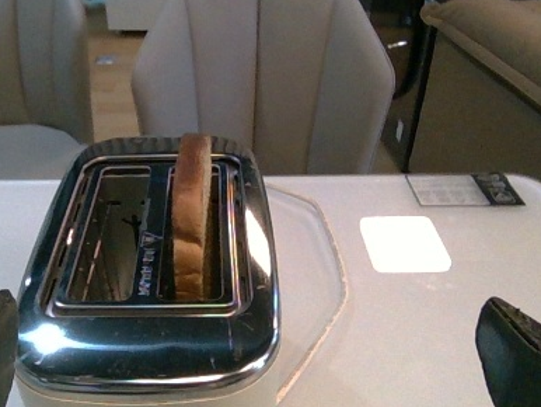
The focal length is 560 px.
Judging by eye, the bread at (x=196, y=214) is 0.333 m from the camera.
From the viewpoint of this photo, point (x=17, y=18) is 1.315 m away.
The estimated distance from the toaster at (x=152, y=367) to the sofa at (x=537, y=72) is 1.298 m.
Point (x=167, y=239) and the bread at (x=196, y=214) sit about 0.034 m from each other.
The depth of the sofa at (x=537, y=72) is 1.327 m.
